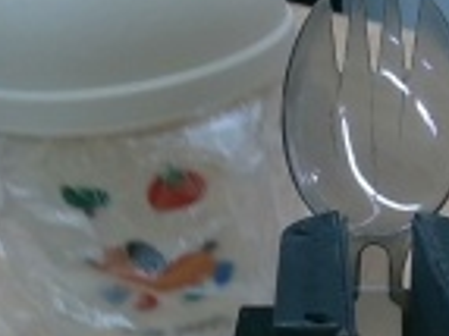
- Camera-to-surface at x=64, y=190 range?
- 0.258 metres.
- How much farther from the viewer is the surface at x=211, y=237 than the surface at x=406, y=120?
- 0.173 metres.
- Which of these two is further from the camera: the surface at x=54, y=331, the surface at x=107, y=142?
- The surface at x=54, y=331.
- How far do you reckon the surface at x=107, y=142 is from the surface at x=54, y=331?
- 0.102 metres.
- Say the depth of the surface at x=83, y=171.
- 0.253 metres.
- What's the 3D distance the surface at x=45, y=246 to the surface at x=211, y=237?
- 0.063 metres.
